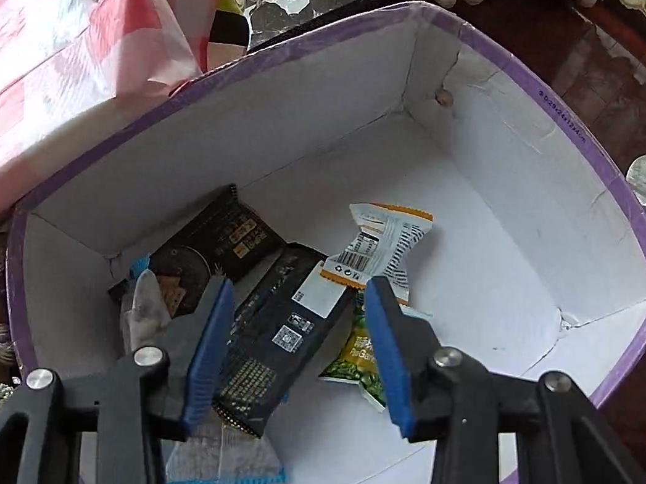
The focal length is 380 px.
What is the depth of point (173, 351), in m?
0.082
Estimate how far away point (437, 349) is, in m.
0.083
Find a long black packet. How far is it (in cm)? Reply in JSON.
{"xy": [279, 341], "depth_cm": 21.1}
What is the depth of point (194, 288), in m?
0.250
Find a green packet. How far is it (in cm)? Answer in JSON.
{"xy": [353, 360], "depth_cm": 22.1}
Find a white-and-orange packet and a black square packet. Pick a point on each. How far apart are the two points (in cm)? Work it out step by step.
White-and-orange packet: at (381, 252), depth ≈ 24.3 cm
Black square packet: at (211, 246), depth ≈ 26.4 cm
Difference in the image plane ≈ 11.6 cm
Depth difference = 26.4 - 24.3 = 2.1 cm
Total distance = sqrt(difference in the image plane^2 + depth difference^2) = sqrt(11.6^2 + 2.1^2) = 11.8 cm
